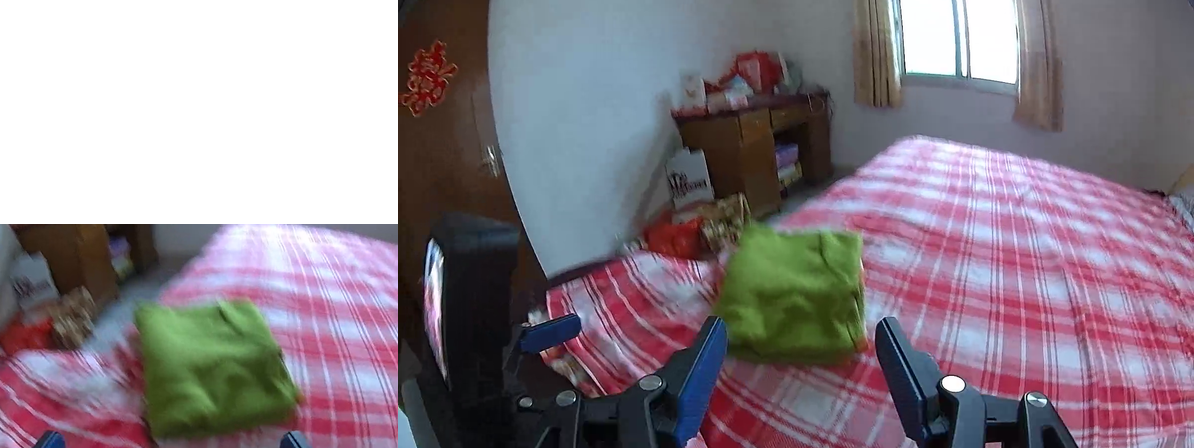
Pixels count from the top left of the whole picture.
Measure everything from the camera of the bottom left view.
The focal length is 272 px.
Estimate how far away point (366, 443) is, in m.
0.28
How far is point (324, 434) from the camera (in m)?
0.31
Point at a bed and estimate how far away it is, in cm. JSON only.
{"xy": [377, 366], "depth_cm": 38.0}
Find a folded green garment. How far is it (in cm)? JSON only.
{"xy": [214, 370], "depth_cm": 35.6}
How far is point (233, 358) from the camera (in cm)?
36.4
